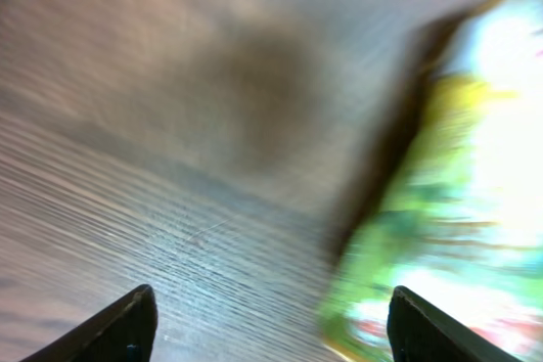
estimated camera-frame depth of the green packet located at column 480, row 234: 5.6 in
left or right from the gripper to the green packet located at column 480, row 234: right
